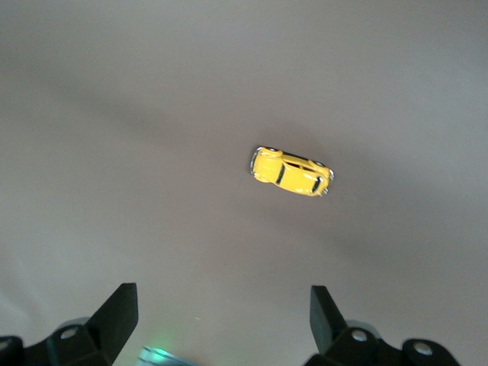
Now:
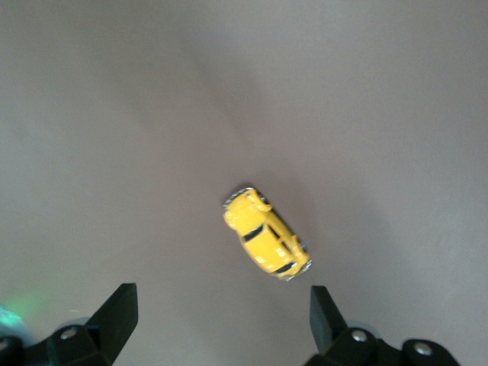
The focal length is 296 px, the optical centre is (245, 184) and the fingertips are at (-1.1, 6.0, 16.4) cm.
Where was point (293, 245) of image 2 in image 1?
[312, 166]
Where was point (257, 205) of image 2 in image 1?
[271, 155]
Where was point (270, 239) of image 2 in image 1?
[294, 171]
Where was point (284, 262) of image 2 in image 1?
[314, 180]
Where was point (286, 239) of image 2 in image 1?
[304, 164]
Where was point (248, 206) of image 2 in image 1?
[265, 159]
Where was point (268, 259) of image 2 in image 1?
[302, 187]
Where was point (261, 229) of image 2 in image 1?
[284, 168]
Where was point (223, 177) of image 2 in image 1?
[238, 152]
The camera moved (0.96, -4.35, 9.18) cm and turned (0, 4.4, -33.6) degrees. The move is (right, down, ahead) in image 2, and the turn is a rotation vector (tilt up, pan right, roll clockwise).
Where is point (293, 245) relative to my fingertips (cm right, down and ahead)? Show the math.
Same point in image 1: (312, 166)
Lens distortion: small
Without the rotation = (312, 166) rotated by (0, -4.4, 33.6) degrees = (288, 199)
Disparity in y = 199 − 245 = -46 px
Pixels from centre = 199 − 184 = 15 px
Depth = (focal length × move down − pixels from centre × move ahead) ÷ disparity = (296 × (-4.35) − 15 × 9.18) ÷ (-46) = (-1287.6 − 137.7) ÷ (-46) = -1425.3 ÷ (-46) = 31.0 cm
Right of the camera = (x − centre x) × depth ÷ focal length = (293 − 245) × 31.0 ÷ 296 = 5.0 cm
Down from the camera = (y − centre y) × depth ÷ focal length = (245 − 184) × 31.0 ÷ 296 = 6.4 cm
From the fingertips = (right, down, depth) − fingertips = (5.0, 6.4, 31.0) − (-1.1, 6.0, 16.4) = (6.1, 0.4, 14.6) cm
Between the fingers? no
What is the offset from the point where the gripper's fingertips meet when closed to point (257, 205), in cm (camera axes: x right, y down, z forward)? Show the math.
Same point in image 1: (271, 155)
Lens distortion: small
Without the rotation = (271, 155) rotated by (0, -4.4, 33.6) degrees = (261, 168)
Disparity in y = 168 − 205 = -37 px
Pixels from centre = 168 − 184 = -16 px
Depth = (focal length × move down − pixels from centre × move ahead) ÷ disparity = (296 × (-4.35) − (-16) × 9.18) ÷ (-37) = (-1287.6 − (-146.88)) ÷ (-37) = -1140.72 ÷ (-37) = 30.8 cm
Right of the camera = (x − centre x) × depth ÷ focal length = (257 − 245) × 30.8 ÷ 296 = 1.2 cm
Down from the camera = (y − centre y) × depth ÷ focal length = (205 − 184) × 30.8 ÷ 296 = 2.2 cm
From the fingertips = (right, down, depth) − fingertips = (1.2, 2.2, 30.8) − (-1.1, 6.0, 16.4) = (2.3, -3.8, 14.4) cm
Between the fingers? no
